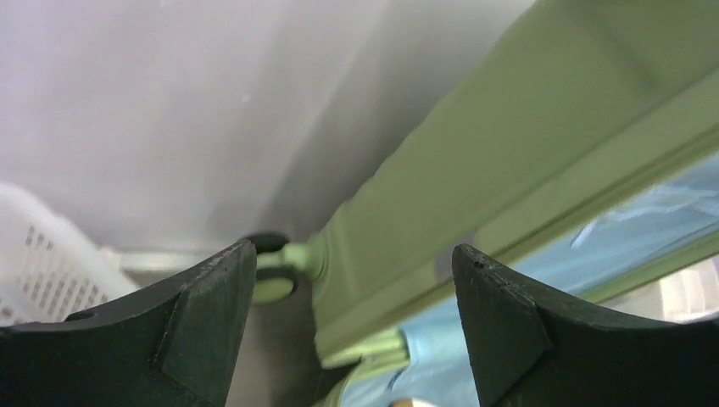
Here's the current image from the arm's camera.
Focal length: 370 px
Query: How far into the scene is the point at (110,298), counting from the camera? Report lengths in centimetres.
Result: approximately 27.9 cm
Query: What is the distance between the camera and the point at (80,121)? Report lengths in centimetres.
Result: approximately 27.6 cm
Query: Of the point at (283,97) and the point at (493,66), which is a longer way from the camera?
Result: the point at (283,97)
